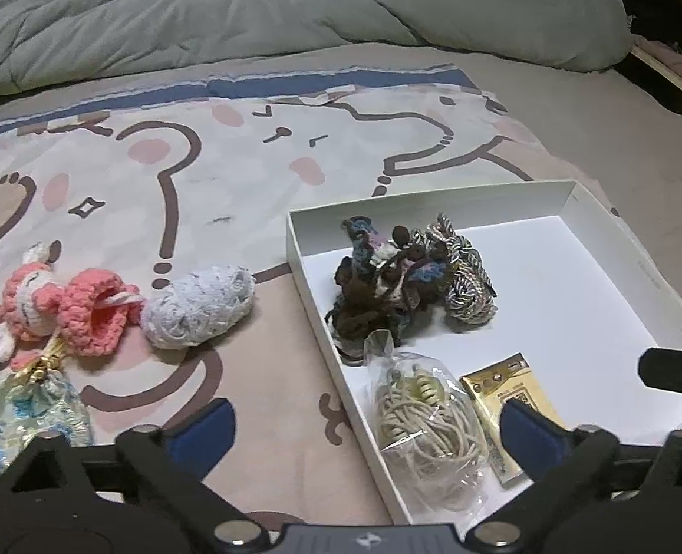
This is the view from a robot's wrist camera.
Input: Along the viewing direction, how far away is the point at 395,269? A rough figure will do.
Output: 288 millimeters.
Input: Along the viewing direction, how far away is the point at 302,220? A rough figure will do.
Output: 331 millimeters.
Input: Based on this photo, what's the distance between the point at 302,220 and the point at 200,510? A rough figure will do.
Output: 279 millimeters.
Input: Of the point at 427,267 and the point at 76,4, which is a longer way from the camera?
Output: The point at 76,4.
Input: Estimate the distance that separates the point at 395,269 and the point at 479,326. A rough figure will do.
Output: 96 millimeters.
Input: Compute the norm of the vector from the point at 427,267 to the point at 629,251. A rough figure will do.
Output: 239 millimeters.
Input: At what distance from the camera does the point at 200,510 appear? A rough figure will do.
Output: 65 millimeters.
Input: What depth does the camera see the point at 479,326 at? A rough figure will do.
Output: 332 millimeters.
